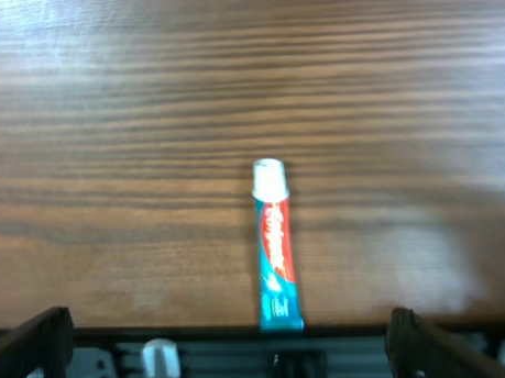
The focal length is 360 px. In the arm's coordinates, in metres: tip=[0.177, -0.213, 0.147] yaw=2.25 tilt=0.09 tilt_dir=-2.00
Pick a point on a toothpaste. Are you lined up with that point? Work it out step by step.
Toothpaste: at (281, 318)
Spot straight below the gripper: (241, 162)
Offset right in the picture ≈ 0.034 m
Offset up in the picture ≈ -0.123 m
Picture right, in the arm's axes = (cos(yaw), sin(yaw)) = (cos(2.25), sin(2.25)) = (-0.628, 0.778)
Picture up, in the arm's axes = (-sin(yaw), cos(yaw)) = (-0.778, -0.628)
Move = offset right · picture right + offset up · picture up = 0.034 · (-0.628, 0.778) + (-0.123) · (-0.778, -0.628) = (0.074, 0.104) m
Target = tip + move = (0.177, -0.213) + (0.074, 0.104) = (0.251, -0.109) m
Length of the move = √(0.074² + 0.104²) = 0.128 m
Lined up (within 0.02 m)? 0.128 ≥ 0.02, so no
